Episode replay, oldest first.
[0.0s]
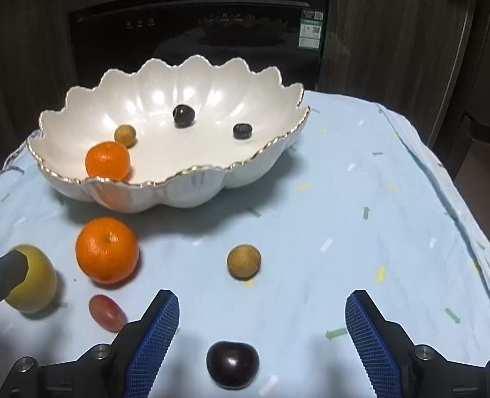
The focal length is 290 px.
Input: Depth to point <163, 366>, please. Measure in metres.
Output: 0.141
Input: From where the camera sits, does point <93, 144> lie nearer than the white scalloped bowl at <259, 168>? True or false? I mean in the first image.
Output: false
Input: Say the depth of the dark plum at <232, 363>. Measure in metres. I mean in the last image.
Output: 0.127
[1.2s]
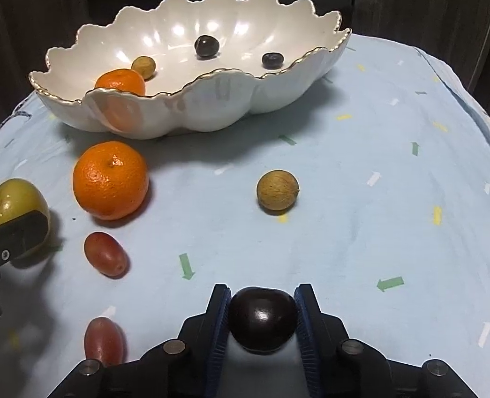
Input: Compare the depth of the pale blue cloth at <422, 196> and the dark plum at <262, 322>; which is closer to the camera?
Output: dark plum
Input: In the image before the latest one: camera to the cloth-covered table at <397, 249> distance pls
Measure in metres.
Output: 0.201
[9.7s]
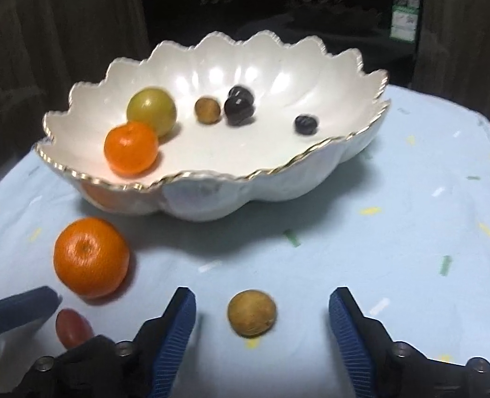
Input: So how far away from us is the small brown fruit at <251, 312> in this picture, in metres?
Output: 0.120
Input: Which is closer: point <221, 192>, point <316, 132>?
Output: point <221, 192>
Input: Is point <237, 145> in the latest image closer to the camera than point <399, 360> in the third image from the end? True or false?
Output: false
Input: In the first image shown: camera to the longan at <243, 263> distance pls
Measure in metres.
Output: 0.182
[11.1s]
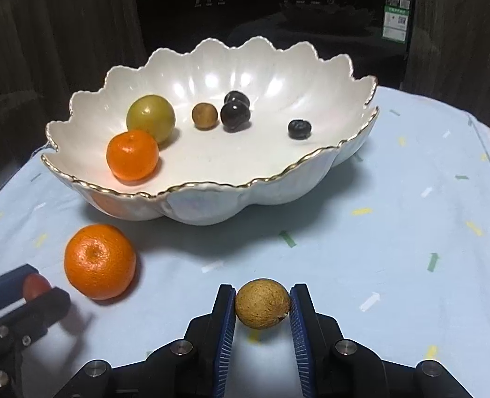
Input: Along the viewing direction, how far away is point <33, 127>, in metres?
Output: 0.439
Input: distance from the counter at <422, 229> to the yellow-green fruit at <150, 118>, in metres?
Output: 0.234
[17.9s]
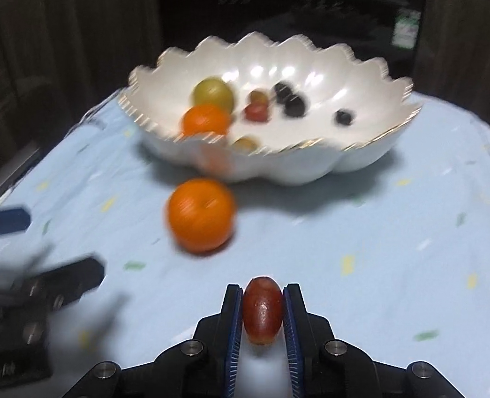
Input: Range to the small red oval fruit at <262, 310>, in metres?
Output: 0.100
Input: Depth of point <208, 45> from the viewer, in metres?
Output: 0.338
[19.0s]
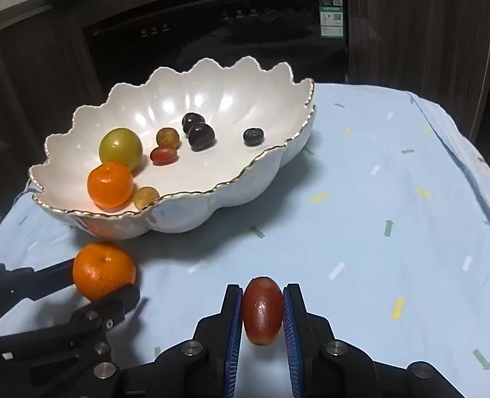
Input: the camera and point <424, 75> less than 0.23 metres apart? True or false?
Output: false
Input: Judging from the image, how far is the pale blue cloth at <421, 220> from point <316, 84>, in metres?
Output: 0.281
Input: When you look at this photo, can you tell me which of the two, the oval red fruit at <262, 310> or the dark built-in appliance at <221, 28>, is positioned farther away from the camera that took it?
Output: dark built-in appliance
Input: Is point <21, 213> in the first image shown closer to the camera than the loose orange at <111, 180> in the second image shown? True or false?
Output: false
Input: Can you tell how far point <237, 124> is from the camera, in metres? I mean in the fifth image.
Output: 0.292
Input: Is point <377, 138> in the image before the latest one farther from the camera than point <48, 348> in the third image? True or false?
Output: true
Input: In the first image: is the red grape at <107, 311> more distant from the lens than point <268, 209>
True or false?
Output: false
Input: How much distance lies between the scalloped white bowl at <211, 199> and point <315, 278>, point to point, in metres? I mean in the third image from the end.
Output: 0.076
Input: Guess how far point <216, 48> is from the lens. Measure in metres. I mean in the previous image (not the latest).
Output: 0.342
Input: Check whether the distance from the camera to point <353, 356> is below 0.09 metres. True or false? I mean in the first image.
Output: false
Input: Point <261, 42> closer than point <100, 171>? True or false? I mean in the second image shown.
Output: false
